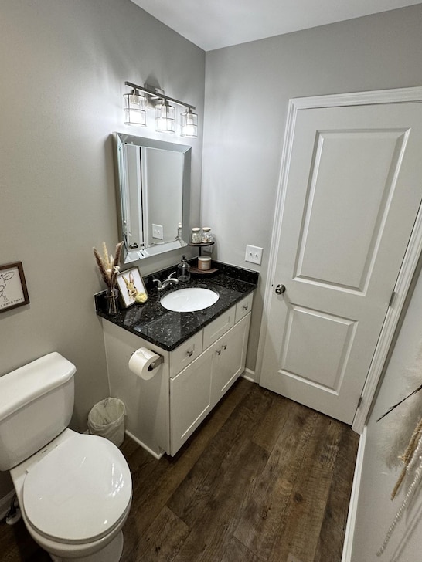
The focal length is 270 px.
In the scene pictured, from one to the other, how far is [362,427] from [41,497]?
1.81m

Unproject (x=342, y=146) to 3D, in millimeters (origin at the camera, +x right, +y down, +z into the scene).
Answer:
(712, -736, 1404)

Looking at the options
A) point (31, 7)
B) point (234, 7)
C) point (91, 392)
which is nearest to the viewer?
point (31, 7)

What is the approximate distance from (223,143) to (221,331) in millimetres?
1267

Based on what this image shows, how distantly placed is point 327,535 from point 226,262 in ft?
5.28

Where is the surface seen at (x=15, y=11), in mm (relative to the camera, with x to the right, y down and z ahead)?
(-710, -979, 935)

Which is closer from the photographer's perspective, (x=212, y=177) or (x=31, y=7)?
(x=31, y=7)

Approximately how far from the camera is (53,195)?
120 centimetres

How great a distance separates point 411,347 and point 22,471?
5.64 feet

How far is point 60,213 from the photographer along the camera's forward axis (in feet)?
4.08

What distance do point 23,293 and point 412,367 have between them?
1.42 metres

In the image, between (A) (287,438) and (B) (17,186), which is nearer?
(B) (17,186)

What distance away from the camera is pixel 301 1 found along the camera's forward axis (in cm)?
116

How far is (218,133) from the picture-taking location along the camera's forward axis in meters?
1.80

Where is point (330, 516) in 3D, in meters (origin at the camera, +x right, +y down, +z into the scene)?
(0.61, 1.19, 1.42)

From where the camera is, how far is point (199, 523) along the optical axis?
137 cm

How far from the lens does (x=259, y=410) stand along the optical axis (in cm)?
199

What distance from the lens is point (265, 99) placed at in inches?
61.7

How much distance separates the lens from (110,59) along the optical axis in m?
1.23

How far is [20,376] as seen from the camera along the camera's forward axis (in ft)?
4.01

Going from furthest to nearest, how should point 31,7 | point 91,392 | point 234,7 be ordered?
point 91,392
point 234,7
point 31,7

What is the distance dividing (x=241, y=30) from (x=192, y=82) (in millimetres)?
393

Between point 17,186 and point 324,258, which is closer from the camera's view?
point 17,186
